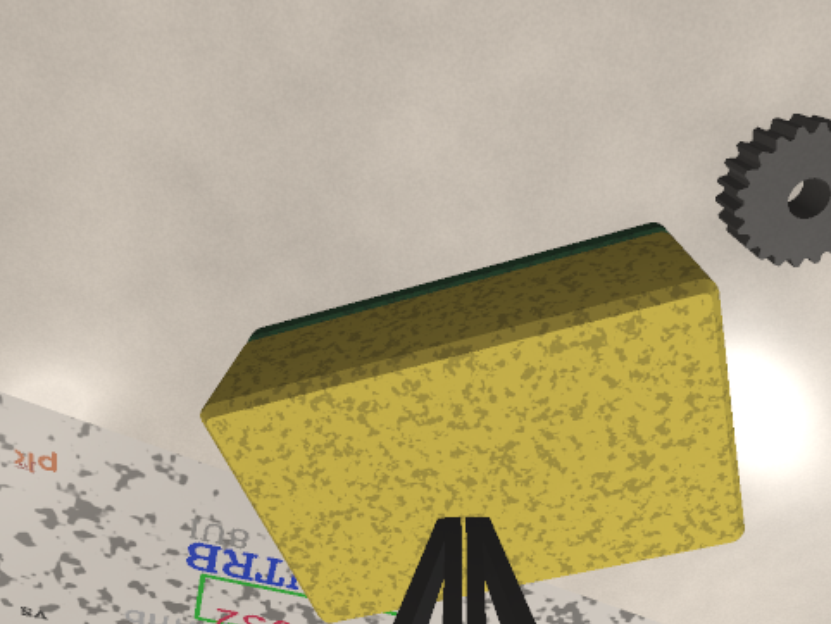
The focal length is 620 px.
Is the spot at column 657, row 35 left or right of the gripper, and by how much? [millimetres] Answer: Should be 40 mm right.
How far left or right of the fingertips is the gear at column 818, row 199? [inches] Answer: Best guess: 3.0 in right.
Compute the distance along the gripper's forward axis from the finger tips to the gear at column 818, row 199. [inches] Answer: Around 1.7 in to go.
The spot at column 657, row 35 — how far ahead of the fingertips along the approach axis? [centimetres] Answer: 5.1 cm more.
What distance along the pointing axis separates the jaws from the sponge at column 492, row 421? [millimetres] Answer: About 15 mm.
